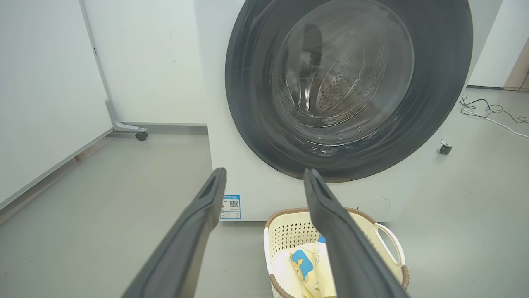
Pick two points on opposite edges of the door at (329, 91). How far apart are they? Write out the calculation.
True span ≈ 47.0 cm
Edges: (226, 91), (461, 91)
Apparent span = 461 − 226 = 235 px
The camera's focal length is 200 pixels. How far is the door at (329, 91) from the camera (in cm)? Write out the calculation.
Distance = focal length × true span / apparent span = 200 × 47.0 / 235 = 40.0 cm
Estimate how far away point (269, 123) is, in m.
0.460
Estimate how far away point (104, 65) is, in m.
1.008
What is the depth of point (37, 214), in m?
0.676
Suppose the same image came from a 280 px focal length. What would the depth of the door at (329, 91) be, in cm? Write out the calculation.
Distance = focal length × true span / apparent span = 280 × 47.0 / 235 = 56.0 cm
